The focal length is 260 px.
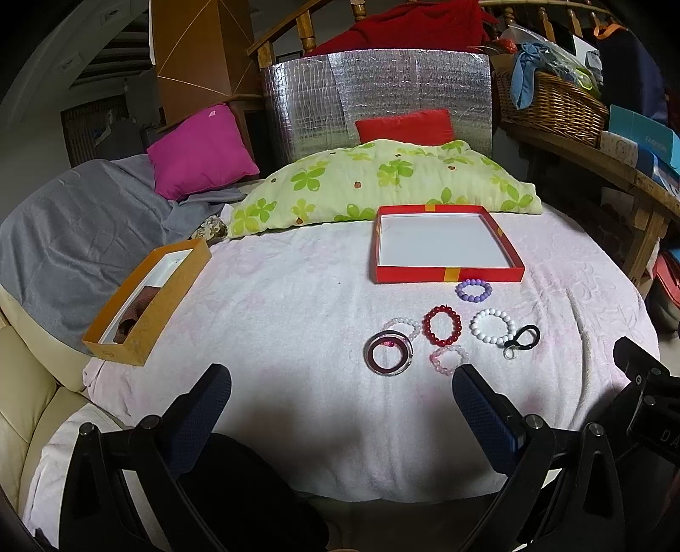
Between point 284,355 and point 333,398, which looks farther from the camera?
point 284,355

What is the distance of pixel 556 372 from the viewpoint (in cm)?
24.8

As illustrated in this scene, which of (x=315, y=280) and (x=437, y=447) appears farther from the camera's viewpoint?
(x=315, y=280)

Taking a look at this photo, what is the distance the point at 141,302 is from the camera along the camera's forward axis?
1.348ft

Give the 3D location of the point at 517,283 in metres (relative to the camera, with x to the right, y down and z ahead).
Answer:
(0.307, -0.013, 0.378)

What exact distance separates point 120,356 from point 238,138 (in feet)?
2.744

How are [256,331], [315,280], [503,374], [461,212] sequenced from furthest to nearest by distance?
[461,212] > [315,280] > [256,331] > [503,374]

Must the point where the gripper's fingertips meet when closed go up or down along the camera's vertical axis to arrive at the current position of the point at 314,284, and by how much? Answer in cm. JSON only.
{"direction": "up", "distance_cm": 4.7}

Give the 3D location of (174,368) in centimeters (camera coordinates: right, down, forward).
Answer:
(-27.5, 12.7, 35.6)

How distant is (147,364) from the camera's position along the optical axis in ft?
1.211

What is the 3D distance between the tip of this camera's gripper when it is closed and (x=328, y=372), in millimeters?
202

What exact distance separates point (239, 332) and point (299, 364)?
12.6 cm

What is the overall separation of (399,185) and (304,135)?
719mm

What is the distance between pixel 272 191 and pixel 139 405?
0.614 m

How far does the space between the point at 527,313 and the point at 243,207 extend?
0.719 meters

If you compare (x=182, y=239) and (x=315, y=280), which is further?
(x=182, y=239)

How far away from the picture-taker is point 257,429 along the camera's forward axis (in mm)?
275

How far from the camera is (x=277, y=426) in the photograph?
0.907ft

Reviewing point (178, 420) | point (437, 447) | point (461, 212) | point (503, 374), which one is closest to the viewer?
point (178, 420)

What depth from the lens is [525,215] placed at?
577mm

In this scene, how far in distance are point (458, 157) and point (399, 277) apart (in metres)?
0.488

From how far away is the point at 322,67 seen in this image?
2.684 feet

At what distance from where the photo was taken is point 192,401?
0.077 m

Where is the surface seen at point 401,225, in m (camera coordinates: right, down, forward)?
(0.141, -0.150, 0.570)

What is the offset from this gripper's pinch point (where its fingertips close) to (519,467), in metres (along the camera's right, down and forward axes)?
(0.048, 0.012, -0.086)

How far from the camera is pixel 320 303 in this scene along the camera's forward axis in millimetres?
419

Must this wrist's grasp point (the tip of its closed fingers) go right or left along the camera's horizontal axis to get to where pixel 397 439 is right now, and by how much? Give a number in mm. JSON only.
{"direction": "right", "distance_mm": 62}
